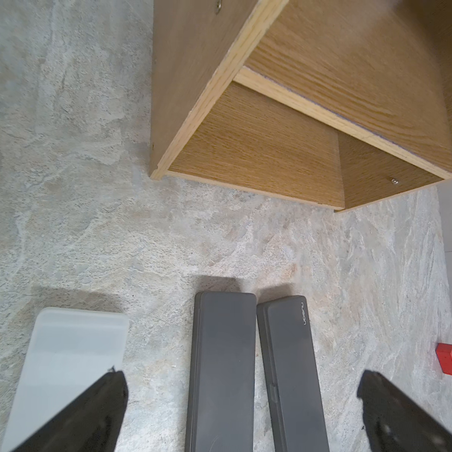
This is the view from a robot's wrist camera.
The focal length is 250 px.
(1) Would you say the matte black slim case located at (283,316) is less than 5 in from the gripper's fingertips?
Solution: nope
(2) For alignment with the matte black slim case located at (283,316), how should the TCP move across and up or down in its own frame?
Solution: right 1.7 in / down 5.4 in
